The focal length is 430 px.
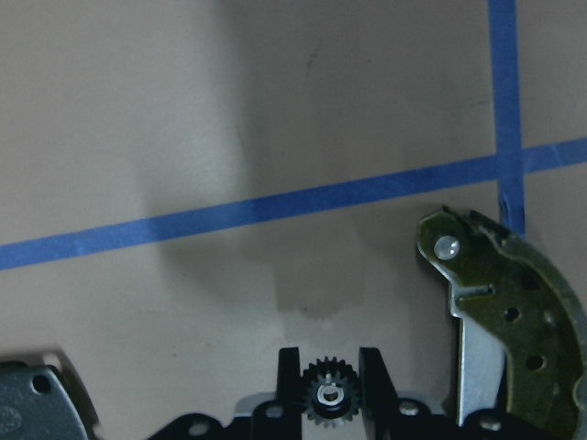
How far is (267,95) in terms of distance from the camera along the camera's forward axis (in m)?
0.154

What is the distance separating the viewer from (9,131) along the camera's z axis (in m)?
0.153

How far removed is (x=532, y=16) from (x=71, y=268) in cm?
19.7

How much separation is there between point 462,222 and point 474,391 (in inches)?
3.11

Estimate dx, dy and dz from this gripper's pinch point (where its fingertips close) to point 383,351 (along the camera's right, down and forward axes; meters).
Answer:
(0.026, 0.000, 0.027)

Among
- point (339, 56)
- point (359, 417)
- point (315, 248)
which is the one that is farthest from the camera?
point (359, 417)

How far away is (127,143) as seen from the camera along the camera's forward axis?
0.156m

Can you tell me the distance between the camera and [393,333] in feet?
0.606

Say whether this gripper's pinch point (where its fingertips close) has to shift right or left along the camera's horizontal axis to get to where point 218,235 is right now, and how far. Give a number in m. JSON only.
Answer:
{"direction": "left", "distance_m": 0.043}

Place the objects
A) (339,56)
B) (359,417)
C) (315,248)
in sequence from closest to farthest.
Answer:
(339,56)
(315,248)
(359,417)

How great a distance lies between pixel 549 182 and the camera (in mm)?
169

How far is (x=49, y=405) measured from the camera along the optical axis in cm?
17.5

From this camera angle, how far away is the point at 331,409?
0.151 m

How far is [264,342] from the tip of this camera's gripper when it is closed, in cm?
3.5

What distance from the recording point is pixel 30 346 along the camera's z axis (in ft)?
0.582

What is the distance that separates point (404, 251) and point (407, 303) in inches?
0.94

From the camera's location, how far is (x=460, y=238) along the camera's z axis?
0.153 meters

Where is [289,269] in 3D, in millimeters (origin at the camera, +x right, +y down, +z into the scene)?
(-3, 20, 174)

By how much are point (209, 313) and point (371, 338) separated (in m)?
0.071

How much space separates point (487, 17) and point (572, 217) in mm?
88

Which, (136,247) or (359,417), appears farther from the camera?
(359,417)

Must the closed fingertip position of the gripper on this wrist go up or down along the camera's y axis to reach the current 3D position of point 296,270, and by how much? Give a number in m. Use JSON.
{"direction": "up", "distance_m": 0.037}

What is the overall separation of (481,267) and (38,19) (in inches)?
7.04

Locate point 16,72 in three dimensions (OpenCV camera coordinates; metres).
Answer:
(-0.097, -0.052, 0.147)

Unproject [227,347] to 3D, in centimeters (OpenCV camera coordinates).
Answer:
(-2.9, 5.4, 18.3)

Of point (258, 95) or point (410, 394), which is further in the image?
point (410, 394)
